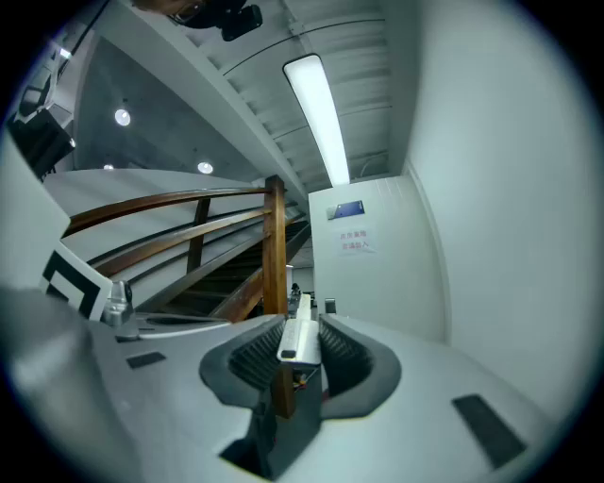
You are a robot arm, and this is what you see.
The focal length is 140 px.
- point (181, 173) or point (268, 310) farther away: point (181, 173)
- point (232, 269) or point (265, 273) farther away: point (232, 269)
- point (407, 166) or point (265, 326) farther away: point (407, 166)
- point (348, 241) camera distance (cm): 95.7
